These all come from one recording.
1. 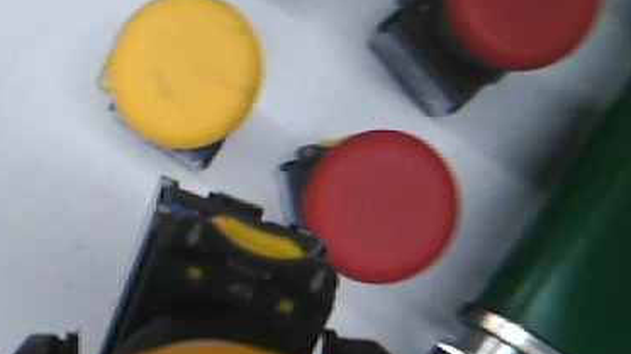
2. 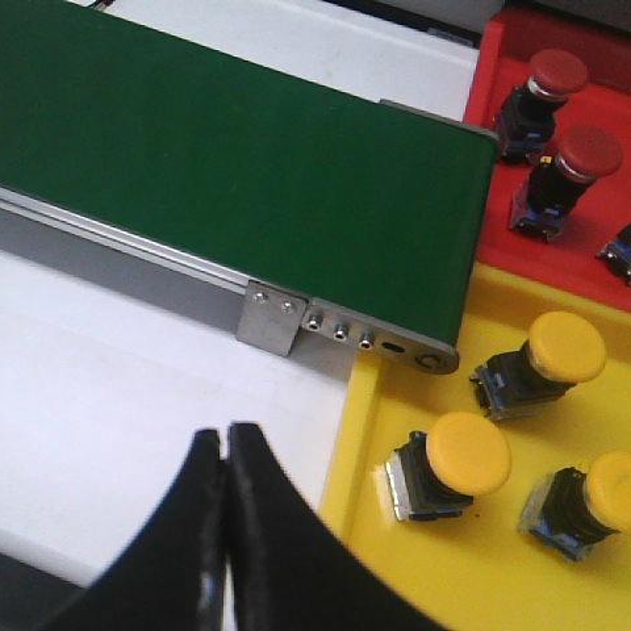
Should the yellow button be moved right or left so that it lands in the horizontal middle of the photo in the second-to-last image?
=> right
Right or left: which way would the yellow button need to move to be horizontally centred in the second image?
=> left
